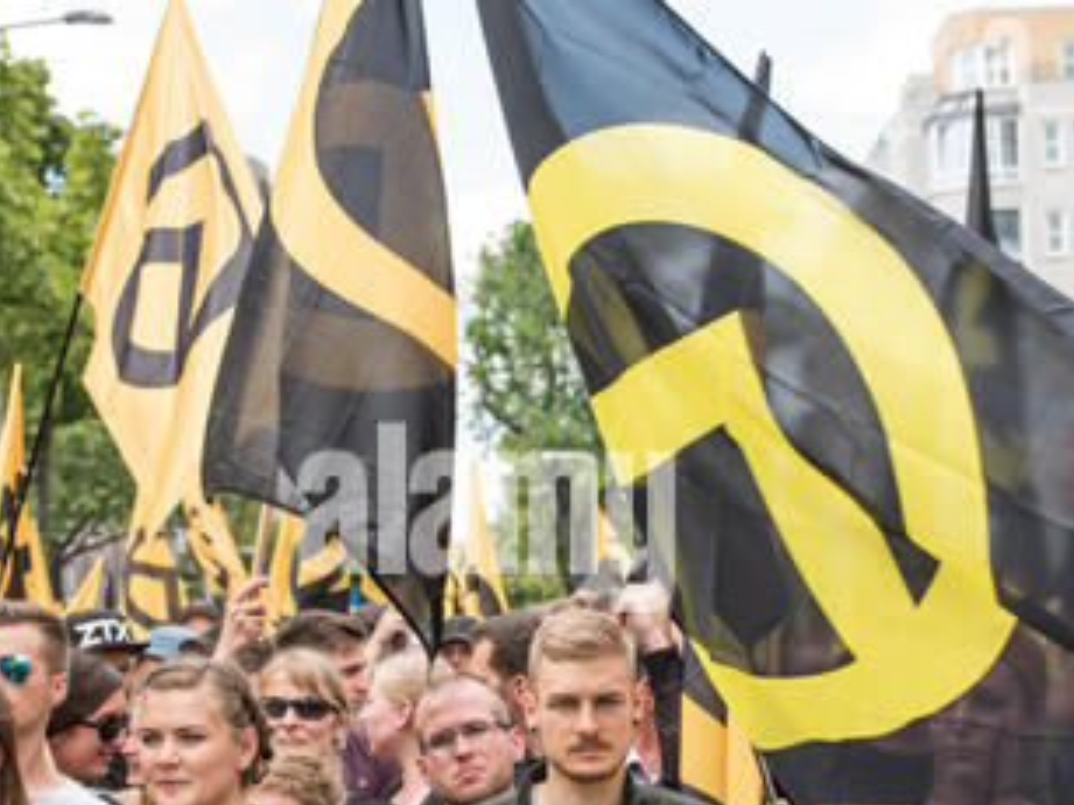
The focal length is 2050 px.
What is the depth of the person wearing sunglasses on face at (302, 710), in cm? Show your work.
Edges: (307, 648), (336, 771)
Real size ≈ 36.5 cm
Size in the image = sqrt((336 - 307)^2 + (771 - 648)^2) = 126 px
Depth = focal length * real size / size in the image = 2050 * 36.5 / 126 = 593.8 cm
